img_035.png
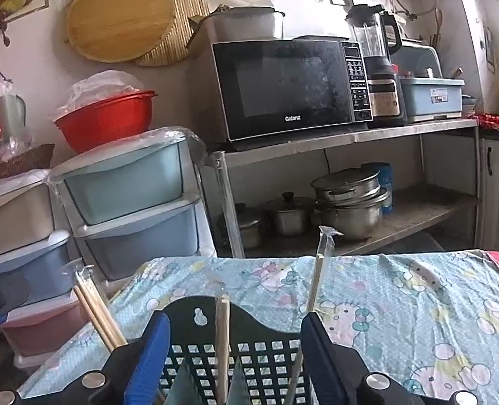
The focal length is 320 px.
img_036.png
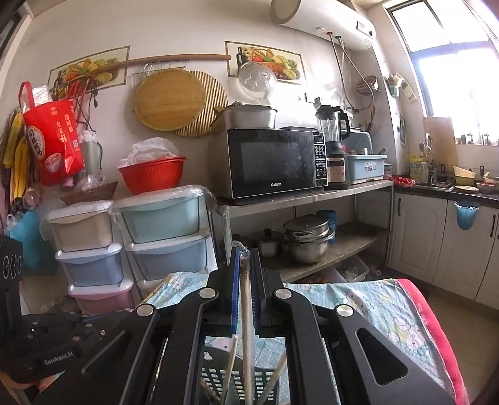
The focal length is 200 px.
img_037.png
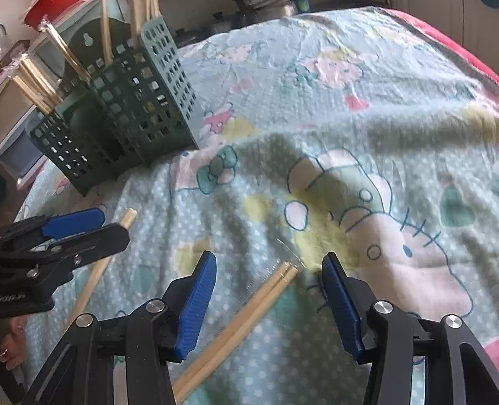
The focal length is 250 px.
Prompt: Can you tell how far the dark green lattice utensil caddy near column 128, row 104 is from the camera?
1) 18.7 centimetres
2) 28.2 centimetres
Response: 1)

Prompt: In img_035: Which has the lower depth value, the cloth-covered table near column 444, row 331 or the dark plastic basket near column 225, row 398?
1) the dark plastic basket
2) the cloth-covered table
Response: 1)

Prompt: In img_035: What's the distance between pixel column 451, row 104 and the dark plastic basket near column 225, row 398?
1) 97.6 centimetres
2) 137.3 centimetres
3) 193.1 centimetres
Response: 2)

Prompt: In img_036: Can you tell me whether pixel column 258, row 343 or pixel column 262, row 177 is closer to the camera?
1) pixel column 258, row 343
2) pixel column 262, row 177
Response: 1)

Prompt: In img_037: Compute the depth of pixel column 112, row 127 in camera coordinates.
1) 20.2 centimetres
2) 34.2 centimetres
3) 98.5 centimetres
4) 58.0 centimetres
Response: 1)

